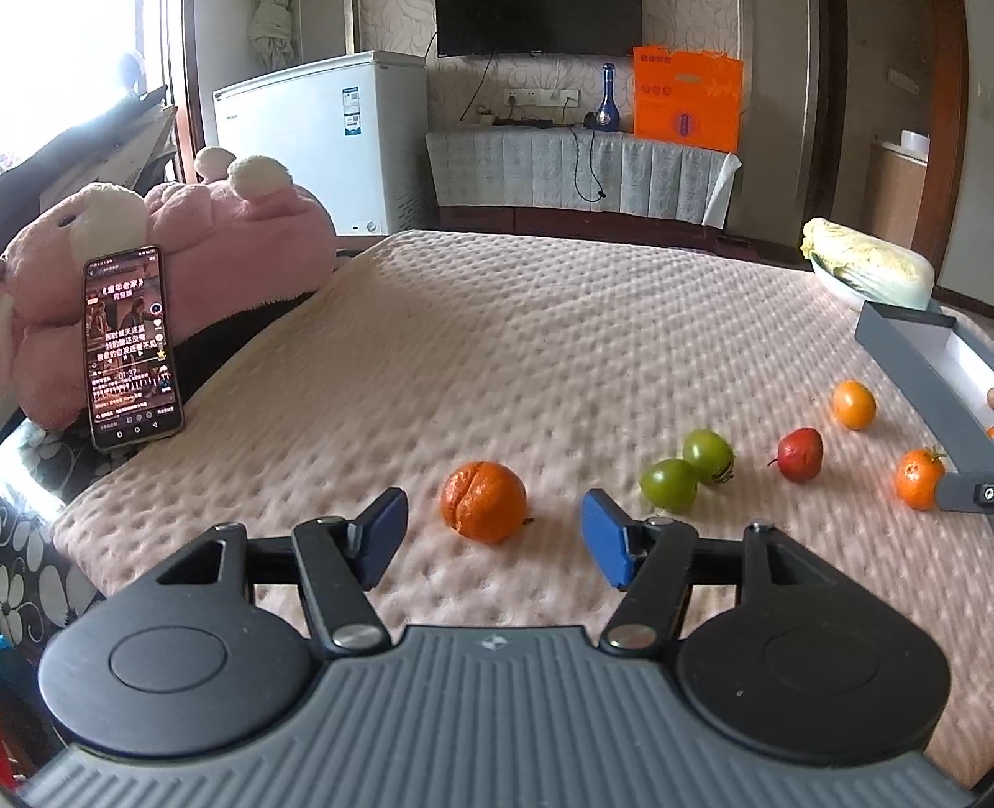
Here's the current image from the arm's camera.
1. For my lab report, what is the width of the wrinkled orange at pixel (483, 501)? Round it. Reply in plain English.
A gripper closing on the wrinkled orange at pixel (483, 501) needs an opening of about 4 centimeters.
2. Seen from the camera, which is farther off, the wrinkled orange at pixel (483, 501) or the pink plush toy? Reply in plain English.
Of the wrinkled orange at pixel (483, 501) and the pink plush toy, the more distant from the viewpoint is the pink plush toy.
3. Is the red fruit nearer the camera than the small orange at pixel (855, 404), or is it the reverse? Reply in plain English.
Of the small orange at pixel (855, 404) and the red fruit, the one nearer the lens is the red fruit.
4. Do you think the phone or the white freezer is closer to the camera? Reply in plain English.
Of the white freezer and the phone, the one nearer the lens is the phone.
